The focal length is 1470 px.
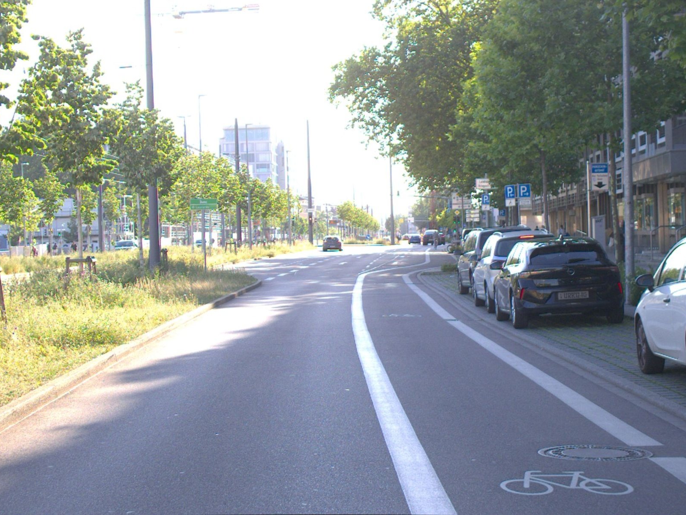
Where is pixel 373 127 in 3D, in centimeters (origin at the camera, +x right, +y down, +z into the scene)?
(164, -690, 7852)

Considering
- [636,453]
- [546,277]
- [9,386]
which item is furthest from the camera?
[546,277]

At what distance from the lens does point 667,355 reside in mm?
14911

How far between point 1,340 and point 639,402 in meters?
9.91

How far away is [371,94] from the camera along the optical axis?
75.9m

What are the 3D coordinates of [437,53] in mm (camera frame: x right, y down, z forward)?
(4738, -10099, 73222)

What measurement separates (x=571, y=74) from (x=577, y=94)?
586mm

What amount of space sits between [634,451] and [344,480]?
245 cm

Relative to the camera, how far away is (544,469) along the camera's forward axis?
9.92m

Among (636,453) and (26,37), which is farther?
(26,37)

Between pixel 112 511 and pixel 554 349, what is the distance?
40.1 ft

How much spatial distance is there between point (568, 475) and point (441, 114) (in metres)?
67.3

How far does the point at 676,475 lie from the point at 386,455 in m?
2.08

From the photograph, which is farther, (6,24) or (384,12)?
(384,12)

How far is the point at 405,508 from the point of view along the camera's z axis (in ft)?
28.0

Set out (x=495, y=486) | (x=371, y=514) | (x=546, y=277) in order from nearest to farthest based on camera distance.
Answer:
(x=371, y=514)
(x=495, y=486)
(x=546, y=277)

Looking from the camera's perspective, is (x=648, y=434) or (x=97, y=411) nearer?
(x=648, y=434)

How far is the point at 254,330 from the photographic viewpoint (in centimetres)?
2517

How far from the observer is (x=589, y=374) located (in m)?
16.6

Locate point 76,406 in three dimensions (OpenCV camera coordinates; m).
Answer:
(-2.48, 1.38, 13.63)

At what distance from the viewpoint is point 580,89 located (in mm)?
30635

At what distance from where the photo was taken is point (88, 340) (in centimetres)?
1969

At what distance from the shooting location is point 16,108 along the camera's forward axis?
2137 cm
